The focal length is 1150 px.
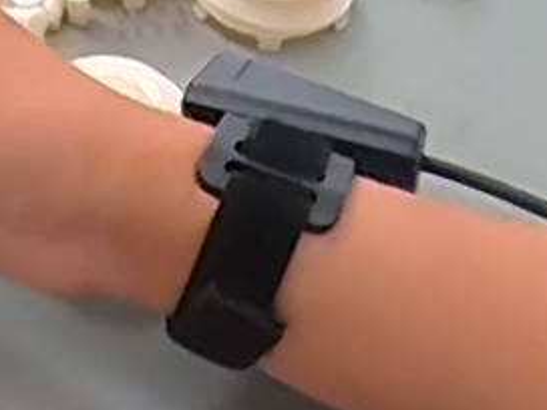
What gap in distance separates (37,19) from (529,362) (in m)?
0.206

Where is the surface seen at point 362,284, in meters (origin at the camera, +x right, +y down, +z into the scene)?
(0.021, 0.019, 0.277)

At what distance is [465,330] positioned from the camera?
279 millimetres

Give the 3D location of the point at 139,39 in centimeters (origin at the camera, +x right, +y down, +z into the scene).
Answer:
(-4.7, -5.9, 40.5)

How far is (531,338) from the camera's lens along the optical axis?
0.916 feet

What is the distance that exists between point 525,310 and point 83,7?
203 millimetres

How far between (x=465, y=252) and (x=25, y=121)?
11.1 centimetres

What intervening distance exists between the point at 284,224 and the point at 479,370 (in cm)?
5.7

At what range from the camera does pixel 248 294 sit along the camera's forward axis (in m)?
0.276

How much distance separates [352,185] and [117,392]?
3.62 inches

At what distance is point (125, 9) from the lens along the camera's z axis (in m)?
0.412

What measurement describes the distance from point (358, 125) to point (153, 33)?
11.1cm

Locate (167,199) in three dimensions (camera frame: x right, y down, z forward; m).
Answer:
(-0.025, -0.001, 0.277)

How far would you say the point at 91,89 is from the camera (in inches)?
11.43

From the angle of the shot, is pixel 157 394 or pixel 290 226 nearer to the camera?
pixel 290 226

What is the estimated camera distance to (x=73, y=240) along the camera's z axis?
284 mm

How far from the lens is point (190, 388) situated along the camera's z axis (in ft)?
1.074

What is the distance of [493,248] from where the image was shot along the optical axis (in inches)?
11.32

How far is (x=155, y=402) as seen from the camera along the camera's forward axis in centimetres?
32.5
